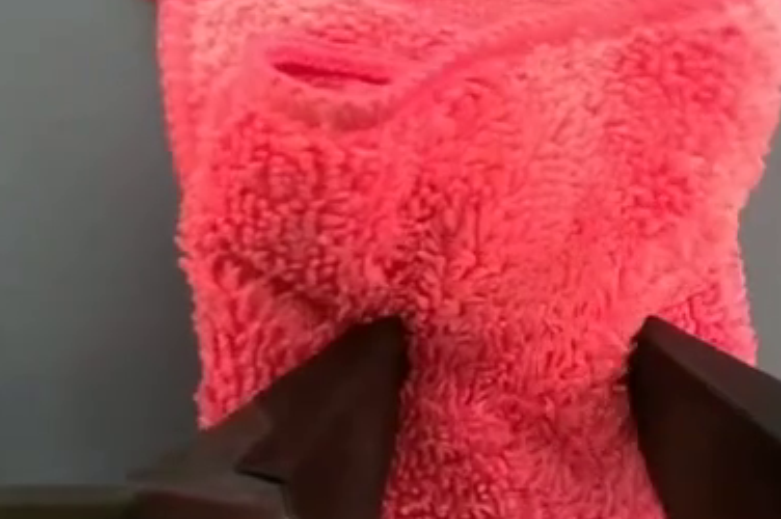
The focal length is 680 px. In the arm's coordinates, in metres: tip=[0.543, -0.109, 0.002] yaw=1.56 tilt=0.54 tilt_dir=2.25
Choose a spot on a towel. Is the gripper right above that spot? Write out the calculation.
Towel: at (468, 142)
Spot straight below the gripper: (506, 350)
Error right in the picture: about -0.013 m
Error up in the picture: about 0.032 m
Picture right, in the arm's axes = (cos(yaw), sin(yaw)) = (cos(1.56), sin(1.56)) = (0.011, 1.000)
Picture up, in the arm's axes = (-sin(yaw), cos(yaw)) = (-1.000, 0.011)
Move = error right * picture right + error up * picture up = -0.013 * (0.011, 1.000) + 0.032 * (-1.000, 0.011) = (-0.032, -0.013) m
Target = tip + move = (0.543, -0.109) + (-0.032, -0.013) = (0.511, -0.122) m
Distance to move = sqrt((-0.032)^2 + (-0.013)^2) = 0.035 m
Lined up (within 0.02 m)? 0.035 >= 0.02, so no
